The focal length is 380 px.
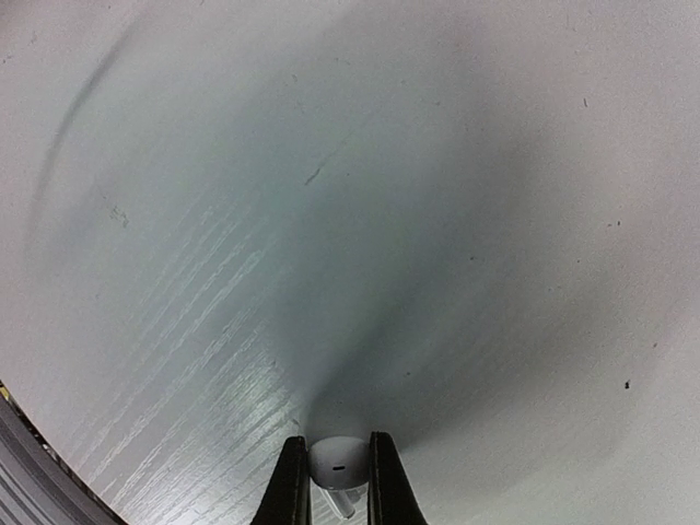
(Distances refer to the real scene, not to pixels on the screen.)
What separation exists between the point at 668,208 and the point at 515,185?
5.2cm

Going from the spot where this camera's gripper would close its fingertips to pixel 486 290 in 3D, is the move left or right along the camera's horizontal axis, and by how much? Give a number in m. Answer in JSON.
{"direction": "right", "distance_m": 0.036}

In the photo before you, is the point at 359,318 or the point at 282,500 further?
the point at 359,318

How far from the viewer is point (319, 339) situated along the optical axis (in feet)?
0.311

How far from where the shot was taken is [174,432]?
0.104 m

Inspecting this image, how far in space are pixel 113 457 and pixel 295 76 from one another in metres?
0.143

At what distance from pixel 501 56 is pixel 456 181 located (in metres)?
0.036

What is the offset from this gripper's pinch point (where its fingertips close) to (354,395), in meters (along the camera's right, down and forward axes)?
(0.004, -0.017, 0.002)

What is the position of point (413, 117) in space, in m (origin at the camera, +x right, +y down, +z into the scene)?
(0.017, -0.035, 0.085)

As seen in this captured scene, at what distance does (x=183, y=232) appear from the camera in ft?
0.312

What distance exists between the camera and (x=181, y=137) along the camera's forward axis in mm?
92

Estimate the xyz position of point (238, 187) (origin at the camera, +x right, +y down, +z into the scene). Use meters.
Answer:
(-0.026, -0.019, 0.092)

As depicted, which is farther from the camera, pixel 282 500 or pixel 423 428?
pixel 423 428

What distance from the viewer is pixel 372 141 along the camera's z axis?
0.285 feet

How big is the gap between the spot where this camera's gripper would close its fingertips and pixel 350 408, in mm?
14

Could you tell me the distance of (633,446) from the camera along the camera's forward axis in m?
0.089

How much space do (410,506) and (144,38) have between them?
139 millimetres

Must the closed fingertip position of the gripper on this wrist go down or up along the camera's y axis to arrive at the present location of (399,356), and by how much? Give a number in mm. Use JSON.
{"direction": "up", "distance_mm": 29}

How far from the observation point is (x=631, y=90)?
7.6cm

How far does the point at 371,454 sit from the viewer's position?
84 millimetres

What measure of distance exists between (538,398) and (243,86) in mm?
116

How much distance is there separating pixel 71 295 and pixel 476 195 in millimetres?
126

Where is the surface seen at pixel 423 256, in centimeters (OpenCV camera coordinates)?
(2.0, -0.2, 8.9)

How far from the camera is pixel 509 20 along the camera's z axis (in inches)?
3.08

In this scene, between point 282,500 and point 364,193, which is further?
point 364,193
